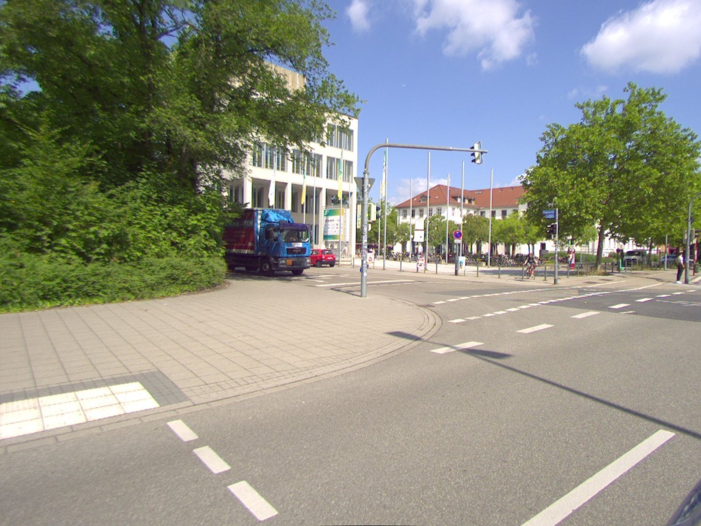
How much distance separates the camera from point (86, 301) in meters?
10.1

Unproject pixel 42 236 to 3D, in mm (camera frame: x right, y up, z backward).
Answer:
(-6942, 587, -10189)

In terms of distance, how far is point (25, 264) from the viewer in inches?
370

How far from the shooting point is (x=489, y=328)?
892cm

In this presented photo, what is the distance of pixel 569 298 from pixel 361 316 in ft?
27.5

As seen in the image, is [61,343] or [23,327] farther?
[23,327]

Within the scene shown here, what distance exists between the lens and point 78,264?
10.0 meters

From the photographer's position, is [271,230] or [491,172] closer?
[271,230]

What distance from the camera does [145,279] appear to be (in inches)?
451

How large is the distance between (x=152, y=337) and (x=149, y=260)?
5.76m

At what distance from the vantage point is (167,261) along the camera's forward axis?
1281 centimetres

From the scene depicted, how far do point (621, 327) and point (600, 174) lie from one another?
2045 centimetres

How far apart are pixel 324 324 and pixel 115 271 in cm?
571

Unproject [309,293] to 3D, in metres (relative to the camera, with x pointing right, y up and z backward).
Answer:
(-1.42, -1.03, -15.35)

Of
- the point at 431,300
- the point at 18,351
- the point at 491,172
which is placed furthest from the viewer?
the point at 491,172

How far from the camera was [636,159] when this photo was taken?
24957 mm

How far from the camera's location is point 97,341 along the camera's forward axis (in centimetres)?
682

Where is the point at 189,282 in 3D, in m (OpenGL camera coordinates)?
(-4.98, -0.57, -13.84)

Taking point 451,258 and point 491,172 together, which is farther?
point 451,258

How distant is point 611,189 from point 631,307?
59.1 ft

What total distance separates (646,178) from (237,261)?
25.1 m

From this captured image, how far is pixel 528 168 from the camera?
3248 centimetres

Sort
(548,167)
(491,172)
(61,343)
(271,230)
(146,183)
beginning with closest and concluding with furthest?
(61,343) < (146,183) < (271,230) < (548,167) < (491,172)
